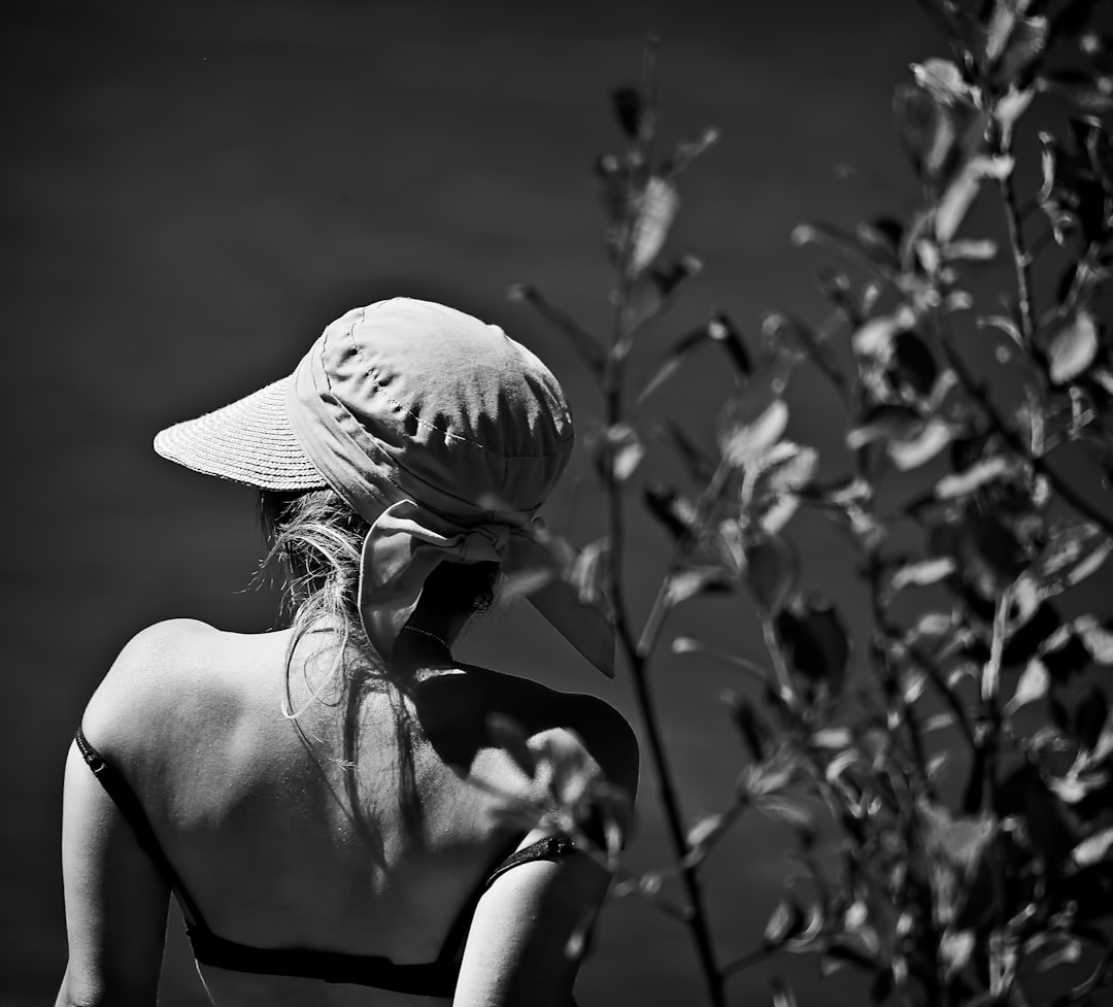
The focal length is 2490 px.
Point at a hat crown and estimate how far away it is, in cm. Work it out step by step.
Position in the image: (443, 406)
Edges: (321, 337), (561, 471)
Apparent size = √((561 − 321)² + (471 − 337)²) = 275 px
True size ≈ 18.3 cm
Distance from the camera = focal length × true size ÷ apparent size = 2490 × 18.3 ÷ 275 = 165.7 cm
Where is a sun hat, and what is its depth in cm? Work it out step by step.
Position in the image: (412, 454)
Edges: (268, 383), (612, 628)
Apparent size = √((612 − 268)² + (628 − 383)²) = 422 px
True size ≈ 28.1 cm
Distance from the camera = focal length × true size ÷ apparent size = 2490 × 28.1 ÷ 422 = 165.8 cm
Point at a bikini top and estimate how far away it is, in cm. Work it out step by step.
Position in the image: (309, 959)
Edges: (89, 768), (460, 954)
Apparent size = √((460 − 89)² + (954 − 768)²) = 415 px
True size ≈ 28.2 cm
Distance from the camera = focal length × true size ÷ apparent size = 2490 × 28.2 ÷ 415 = 169.2 cm
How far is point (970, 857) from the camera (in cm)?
111.0
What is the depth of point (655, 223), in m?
1.13
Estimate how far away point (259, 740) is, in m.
1.68
